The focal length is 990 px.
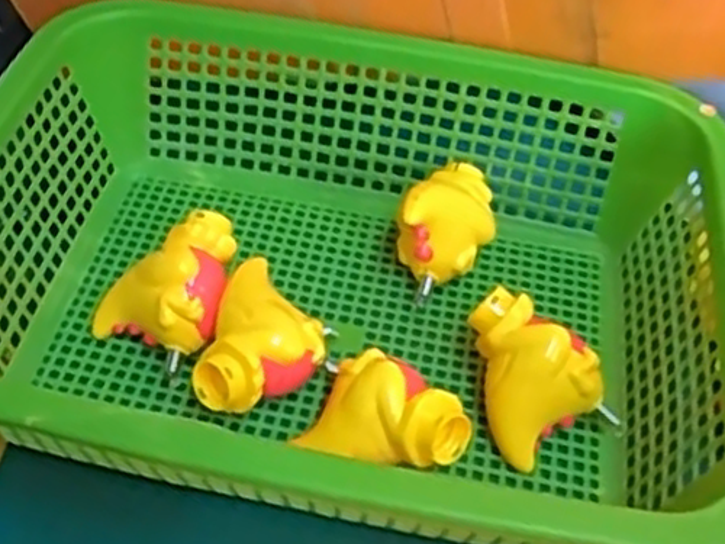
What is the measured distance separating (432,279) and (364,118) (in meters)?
0.099

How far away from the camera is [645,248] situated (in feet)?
1.664

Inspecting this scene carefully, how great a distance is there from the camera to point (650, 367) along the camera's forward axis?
466mm

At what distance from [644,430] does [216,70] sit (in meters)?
0.282

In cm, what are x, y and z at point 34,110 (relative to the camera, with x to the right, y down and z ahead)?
(-16.1, -7.9, 47.7)

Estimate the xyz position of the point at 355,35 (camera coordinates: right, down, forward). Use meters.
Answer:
(-0.003, -0.124, 0.514)

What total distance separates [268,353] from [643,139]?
22.5cm

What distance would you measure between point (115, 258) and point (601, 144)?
10.35 inches

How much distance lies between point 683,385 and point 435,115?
0.190 metres

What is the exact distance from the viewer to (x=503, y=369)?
0.444 metres

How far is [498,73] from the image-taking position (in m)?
0.509

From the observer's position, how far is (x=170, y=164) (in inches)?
21.90

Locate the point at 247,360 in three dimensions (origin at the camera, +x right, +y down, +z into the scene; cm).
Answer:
(-4.9, 3.8, 42.3)

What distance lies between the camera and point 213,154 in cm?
55.5

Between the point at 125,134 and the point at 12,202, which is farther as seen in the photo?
the point at 125,134

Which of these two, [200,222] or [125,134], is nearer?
[200,222]

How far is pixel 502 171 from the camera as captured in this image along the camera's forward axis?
53.8cm

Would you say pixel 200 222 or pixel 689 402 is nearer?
pixel 689 402

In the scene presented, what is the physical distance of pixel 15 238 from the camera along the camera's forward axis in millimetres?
463

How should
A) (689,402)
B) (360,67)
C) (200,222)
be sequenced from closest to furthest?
(689,402)
(200,222)
(360,67)

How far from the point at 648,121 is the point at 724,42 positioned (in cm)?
5.4

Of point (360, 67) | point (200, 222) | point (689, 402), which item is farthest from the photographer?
point (360, 67)

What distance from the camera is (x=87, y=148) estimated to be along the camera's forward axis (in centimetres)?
52.4
